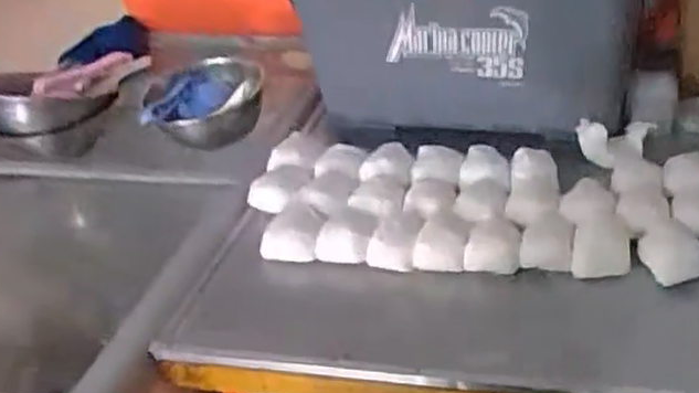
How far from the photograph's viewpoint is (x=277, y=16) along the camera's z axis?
1500 mm

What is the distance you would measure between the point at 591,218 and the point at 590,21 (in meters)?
0.274

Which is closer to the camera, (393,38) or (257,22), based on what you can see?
(393,38)

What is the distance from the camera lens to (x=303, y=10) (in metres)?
1.186

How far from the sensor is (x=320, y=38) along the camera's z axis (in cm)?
119.4

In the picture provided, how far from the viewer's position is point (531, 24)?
101.6 centimetres

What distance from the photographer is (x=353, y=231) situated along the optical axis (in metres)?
1.023

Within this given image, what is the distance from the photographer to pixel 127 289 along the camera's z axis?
1.405 meters

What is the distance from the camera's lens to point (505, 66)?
1.081 m

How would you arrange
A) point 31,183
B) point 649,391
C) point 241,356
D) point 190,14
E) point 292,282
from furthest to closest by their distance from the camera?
point 190,14 > point 31,183 > point 292,282 > point 241,356 > point 649,391

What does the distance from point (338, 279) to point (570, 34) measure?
456 millimetres

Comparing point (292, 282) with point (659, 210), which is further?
point (292, 282)

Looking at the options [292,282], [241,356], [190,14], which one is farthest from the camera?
[190,14]

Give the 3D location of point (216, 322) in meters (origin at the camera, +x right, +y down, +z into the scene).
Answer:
(-0.156, 0.157, 1.006)

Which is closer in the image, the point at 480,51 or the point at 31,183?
the point at 480,51

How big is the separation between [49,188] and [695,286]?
1.039m

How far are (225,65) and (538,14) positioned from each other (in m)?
0.545

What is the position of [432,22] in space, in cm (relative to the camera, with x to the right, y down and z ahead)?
(11.9, -24.4, 107.6)

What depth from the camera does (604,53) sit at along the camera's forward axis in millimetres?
1026

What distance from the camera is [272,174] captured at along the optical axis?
3.770 ft

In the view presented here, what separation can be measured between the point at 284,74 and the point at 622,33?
0.598m

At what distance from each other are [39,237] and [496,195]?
81.9cm

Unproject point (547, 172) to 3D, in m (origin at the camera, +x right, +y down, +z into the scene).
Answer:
(0.275, -0.034, 1.035)
